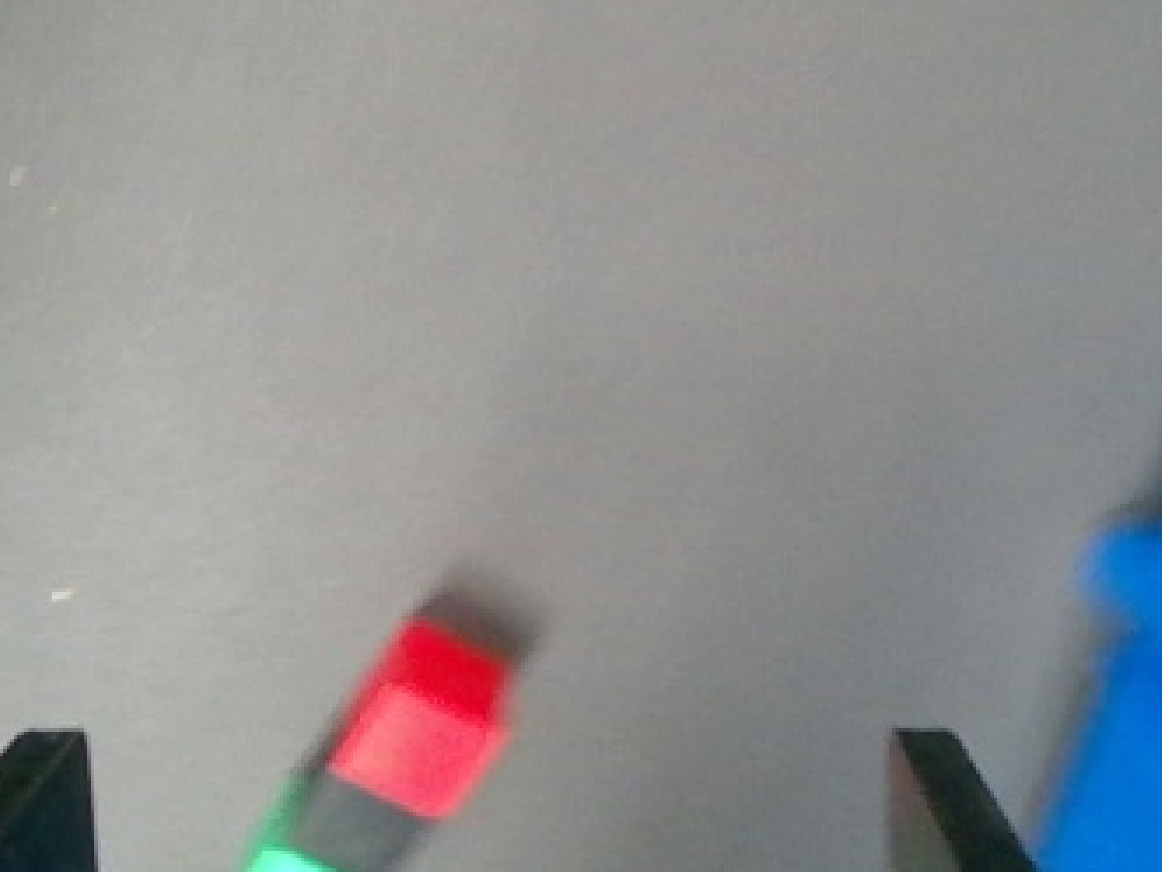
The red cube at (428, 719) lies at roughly 36 cm from the camera.
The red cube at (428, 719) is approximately 4 cm in width.
